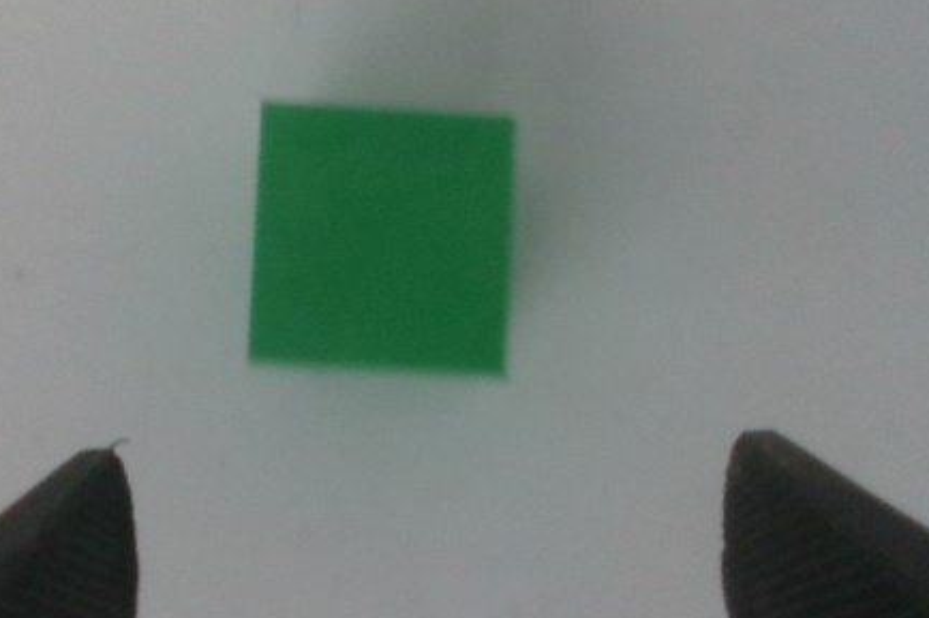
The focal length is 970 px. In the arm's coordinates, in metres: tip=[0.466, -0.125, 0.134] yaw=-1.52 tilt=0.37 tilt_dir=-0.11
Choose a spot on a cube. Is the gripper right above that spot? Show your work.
Cube: pixel (386, 236)
Spot straight below the gripper: (388, 396)
Offset right in the image ≈ -0.002 m
Offset up in the image ≈ 0.037 m
Image right, in the arm's axes = (cos(yaw), sin(yaw)) = (cos(-1.52), sin(-1.52)) = (0.051, -0.999)
Image up, in the arm's axes = (-sin(yaw), cos(yaw)) = (0.999, 0.051)
Move = offset right × image right + offset up × image up = -0.002 × (0.051, -0.999) + 0.037 × (0.999, 0.051) = (0.037, 0.004) m
New position = tip + move = (0.466, -0.125) + (0.037, 0.004) = (0.503, -0.121) m
Distance to move = √(0.037² + 0.004²) = 0.037 m
Lined up (within 0.02 m)? 0.037 ≥ 0.02, so no
